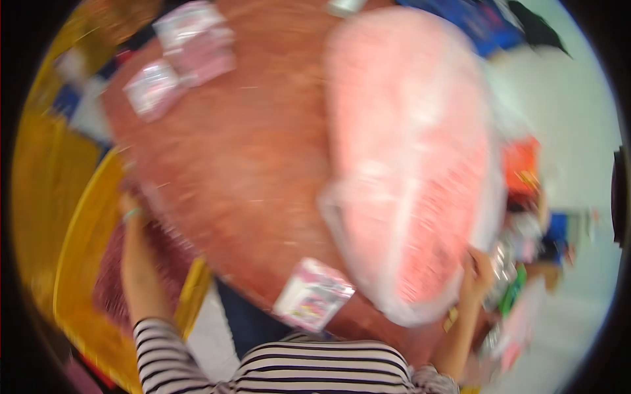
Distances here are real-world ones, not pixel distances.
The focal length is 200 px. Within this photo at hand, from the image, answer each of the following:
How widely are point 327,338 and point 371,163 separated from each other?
1.029 feet

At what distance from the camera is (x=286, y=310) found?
273 millimetres

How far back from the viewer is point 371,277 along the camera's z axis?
0.897 feet

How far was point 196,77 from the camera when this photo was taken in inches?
9.40

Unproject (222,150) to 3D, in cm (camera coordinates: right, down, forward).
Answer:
(-14.4, -6.9, 26.4)

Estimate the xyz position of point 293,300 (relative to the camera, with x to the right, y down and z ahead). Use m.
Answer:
(-0.040, 0.154, 0.274)

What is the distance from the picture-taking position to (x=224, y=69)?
0.840ft

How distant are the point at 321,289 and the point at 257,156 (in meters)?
0.221

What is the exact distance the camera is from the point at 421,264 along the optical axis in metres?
0.336

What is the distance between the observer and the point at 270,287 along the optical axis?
28.3cm

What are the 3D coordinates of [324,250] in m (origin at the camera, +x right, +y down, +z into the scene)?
(0.007, 0.078, 0.295)

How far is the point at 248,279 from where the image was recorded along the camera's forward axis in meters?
0.275

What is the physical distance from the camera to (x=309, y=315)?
27.6 centimetres

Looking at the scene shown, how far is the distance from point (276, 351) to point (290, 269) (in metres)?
0.132

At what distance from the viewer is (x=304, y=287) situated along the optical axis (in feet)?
0.915
